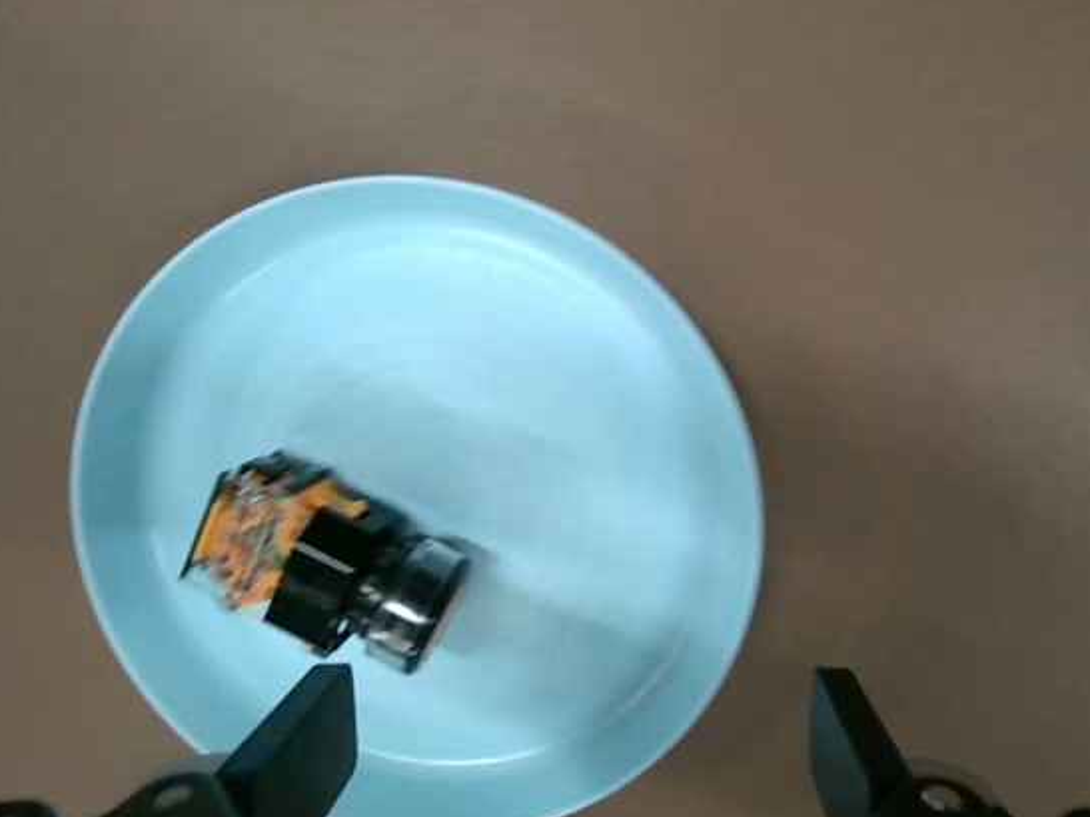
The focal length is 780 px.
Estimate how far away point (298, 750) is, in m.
0.125
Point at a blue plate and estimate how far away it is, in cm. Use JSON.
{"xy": [428, 336], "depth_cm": 21.2}
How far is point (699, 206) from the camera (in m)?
0.208
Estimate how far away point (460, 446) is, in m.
0.219
